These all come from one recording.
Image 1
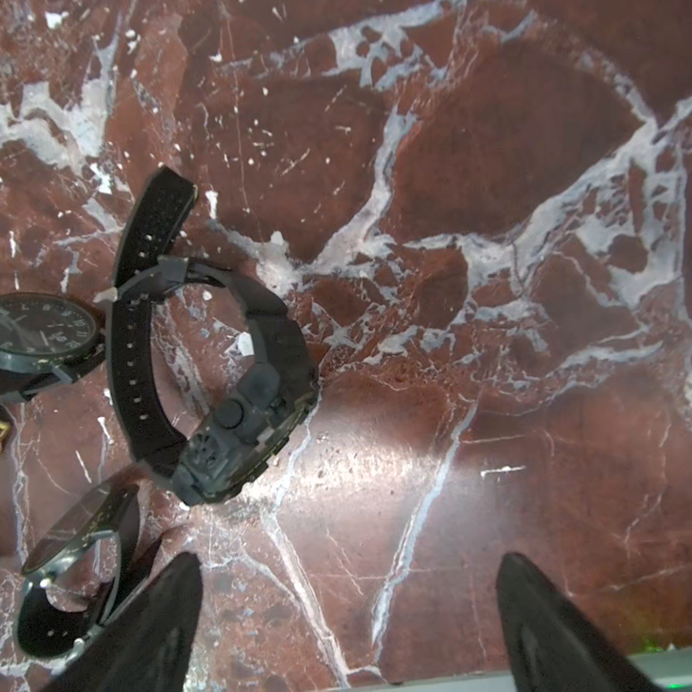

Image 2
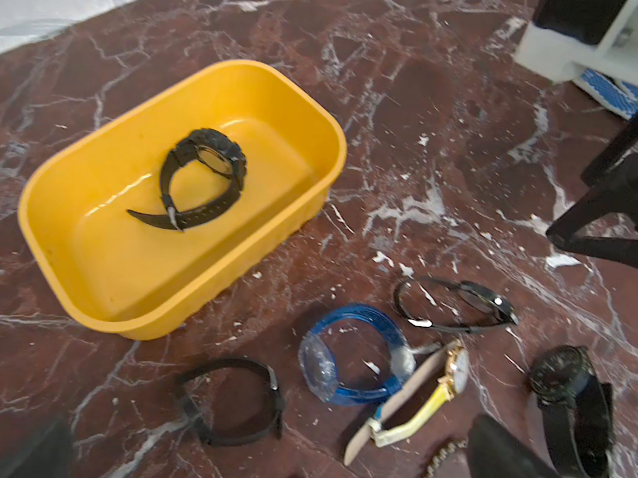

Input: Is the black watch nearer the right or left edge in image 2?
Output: right
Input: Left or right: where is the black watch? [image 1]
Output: left
